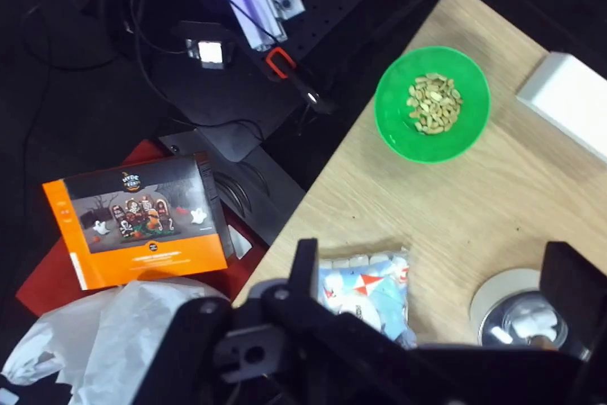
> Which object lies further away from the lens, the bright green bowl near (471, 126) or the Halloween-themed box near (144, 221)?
the Halloween-themed box
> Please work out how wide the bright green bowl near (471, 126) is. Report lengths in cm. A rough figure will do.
approx. 16 centimeters
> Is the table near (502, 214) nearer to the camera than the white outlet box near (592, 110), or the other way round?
the white outlet box
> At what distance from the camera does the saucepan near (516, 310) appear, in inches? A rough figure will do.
approx. 25 inches
